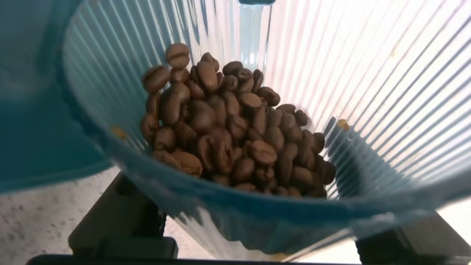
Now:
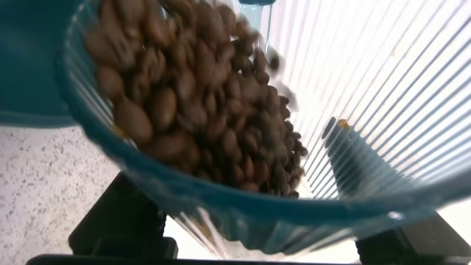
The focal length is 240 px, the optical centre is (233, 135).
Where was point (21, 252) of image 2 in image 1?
out of view
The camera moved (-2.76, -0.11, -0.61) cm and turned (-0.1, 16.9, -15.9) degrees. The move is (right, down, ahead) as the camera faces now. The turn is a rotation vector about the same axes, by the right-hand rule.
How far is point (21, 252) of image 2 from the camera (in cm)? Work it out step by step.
Same point in image 1: out of view, so can't triangulate
Depth by eye ≈ 19.7 cm
